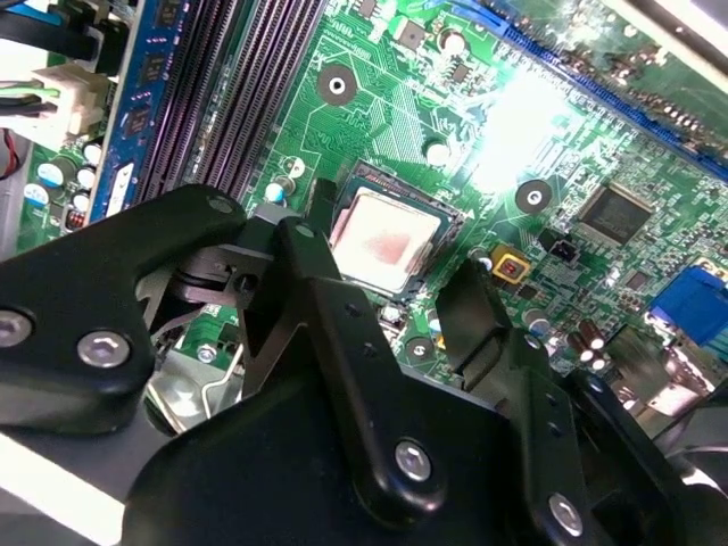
Which lies at a shorter distance from the camera: point (334, 394) or point (312, 116)?
A) point (334, 394)
B) point (312, 116)
A

Which lies at a shorter distance from the camera: point (691, 333) or point (100, 355)?
A) point (100, 355)
B) point (691, 333)
A

Which lies at a shorter distance from the camera: point (296, 32) or point (36, 181)?
A) point (296, 32)
B) point (36, 181)
A

camera to point (349, 46) distance pls
A) 19 cm
B) 9 cm
C) 26 cm
D) 13 cm
D

Using depth, how far is point (100, 355) from point (334, 394)?
A) 7 cm
B) 3 cm
B

Estimate the true distance between point (296, 32) and point (36, 181).
A) 16 cm
B) 6 cm
C) 10 cm
D) 4 cm
C

How much distance lies between point (349, 46) and point (691, 333), point to point?
A) 15 cm
B) 22 cm
A

